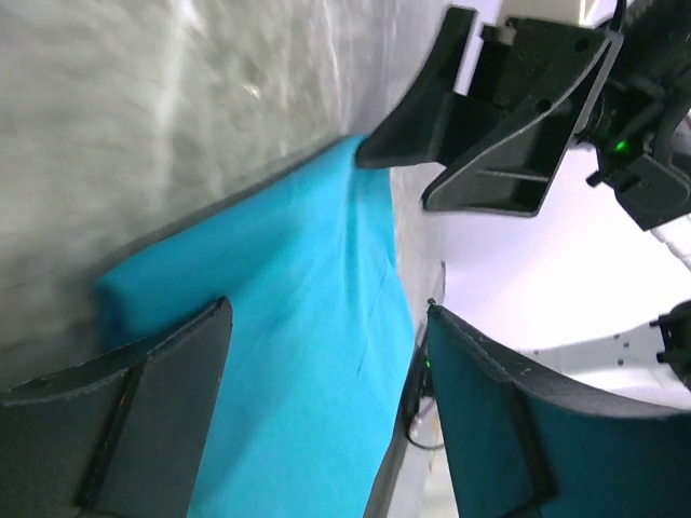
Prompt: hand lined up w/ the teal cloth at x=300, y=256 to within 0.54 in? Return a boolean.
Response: false

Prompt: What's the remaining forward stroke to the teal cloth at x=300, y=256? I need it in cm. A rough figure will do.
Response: 5 cm

